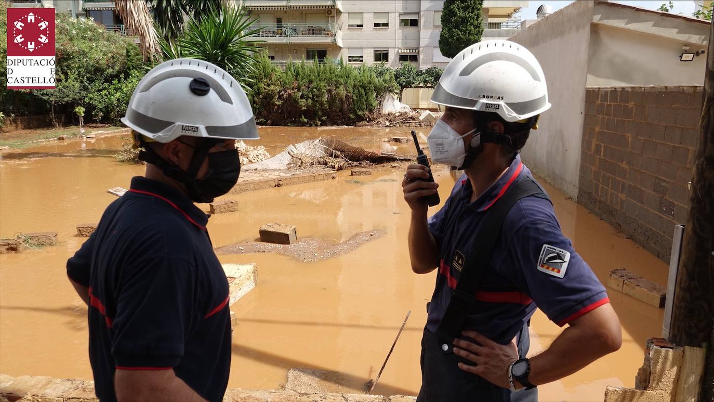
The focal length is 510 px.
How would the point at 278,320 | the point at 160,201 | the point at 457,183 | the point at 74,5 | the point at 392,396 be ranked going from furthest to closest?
the point at 74,5, the point at 278,320, the point at 392,396, the point at 457,183, the point at 160,201

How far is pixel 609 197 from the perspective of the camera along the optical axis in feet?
27.1

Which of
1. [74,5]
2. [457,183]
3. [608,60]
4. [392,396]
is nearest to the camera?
[457,183]

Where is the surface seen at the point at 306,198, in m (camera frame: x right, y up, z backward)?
(-1.06, 0.04, -10.61)

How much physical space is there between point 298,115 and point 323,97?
1613mm

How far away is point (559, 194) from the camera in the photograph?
1059 centimetres

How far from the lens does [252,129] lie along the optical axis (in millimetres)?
1779

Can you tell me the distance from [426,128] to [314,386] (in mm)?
18966

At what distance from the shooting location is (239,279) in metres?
5.66

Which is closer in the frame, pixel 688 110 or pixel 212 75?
pixel 212 75

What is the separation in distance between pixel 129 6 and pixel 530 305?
53.9ft

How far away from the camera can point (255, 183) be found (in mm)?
11359

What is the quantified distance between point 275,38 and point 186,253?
40930mm

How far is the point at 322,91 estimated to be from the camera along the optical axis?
23.4 meters

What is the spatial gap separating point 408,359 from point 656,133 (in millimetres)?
4846

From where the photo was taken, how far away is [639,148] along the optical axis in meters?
7.24

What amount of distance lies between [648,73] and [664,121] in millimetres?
3001

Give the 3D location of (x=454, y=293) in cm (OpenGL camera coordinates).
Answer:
(34, -32, -175)

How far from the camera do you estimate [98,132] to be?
70.7 ft

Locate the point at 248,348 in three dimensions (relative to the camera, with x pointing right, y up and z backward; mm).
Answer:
(-1003, -1355, -4656)

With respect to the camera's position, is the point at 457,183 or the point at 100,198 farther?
the point at 100,198

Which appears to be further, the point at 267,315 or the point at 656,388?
the point at 267,315

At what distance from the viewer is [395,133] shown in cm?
2173
